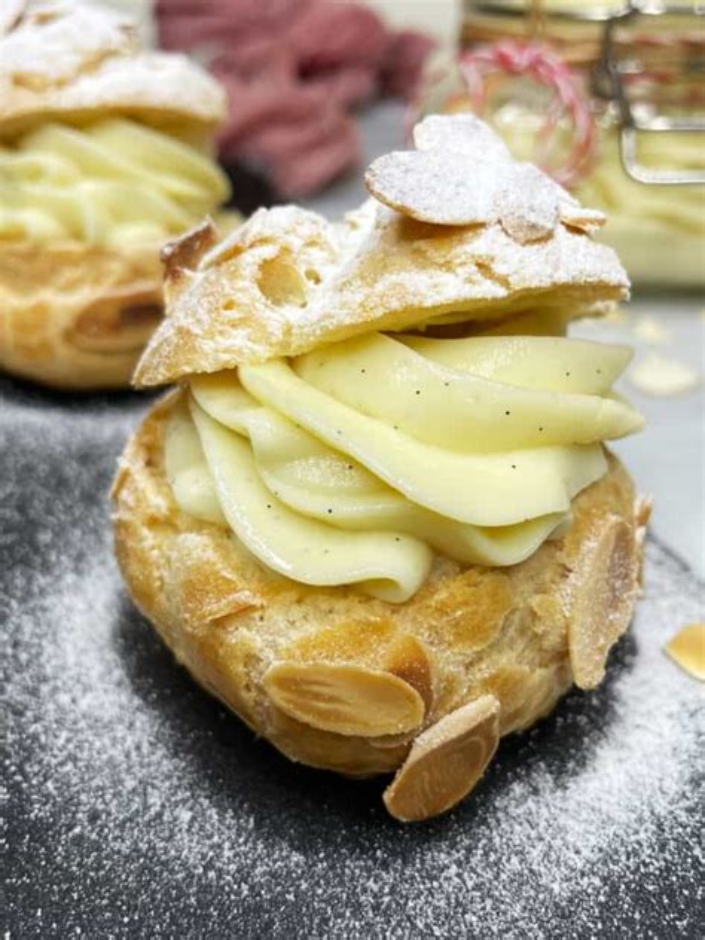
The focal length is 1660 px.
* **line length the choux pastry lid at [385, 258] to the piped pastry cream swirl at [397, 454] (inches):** 1
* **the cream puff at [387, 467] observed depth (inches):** 7
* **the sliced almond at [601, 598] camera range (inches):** 7
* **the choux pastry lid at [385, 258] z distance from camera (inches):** 7
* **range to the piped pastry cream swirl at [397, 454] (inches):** 7
